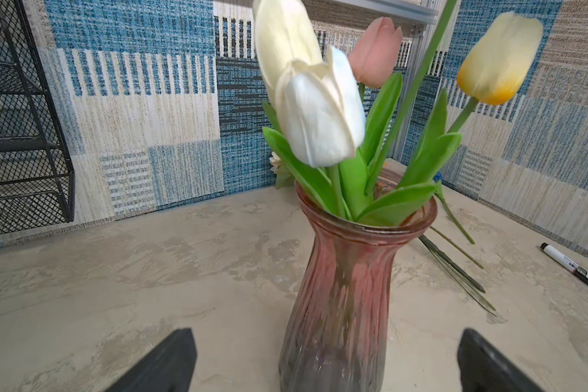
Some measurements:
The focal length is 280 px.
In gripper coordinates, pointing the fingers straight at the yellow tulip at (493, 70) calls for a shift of 8.9cm to the right and 7.4cm up.
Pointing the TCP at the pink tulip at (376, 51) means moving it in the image up.
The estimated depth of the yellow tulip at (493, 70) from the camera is 14.6cm.
